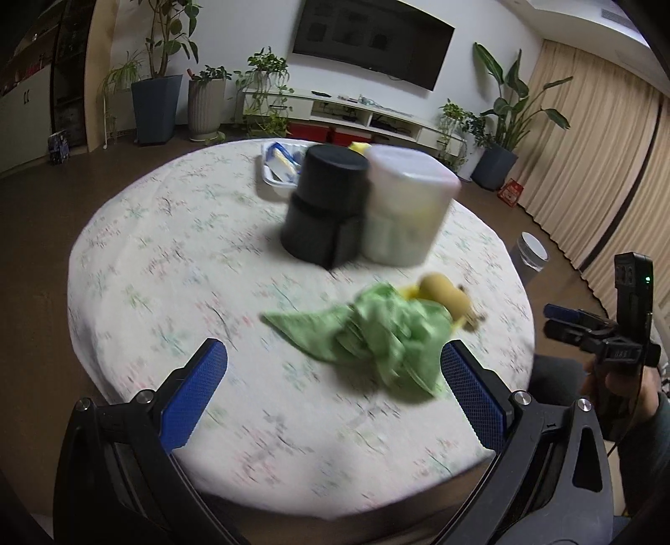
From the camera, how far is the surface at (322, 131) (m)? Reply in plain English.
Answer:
It's 1.94 m away.
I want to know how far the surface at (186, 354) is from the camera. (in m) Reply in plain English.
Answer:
0.17 m from the camera.
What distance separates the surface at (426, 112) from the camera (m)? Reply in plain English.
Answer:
The depth is 2.11 m.
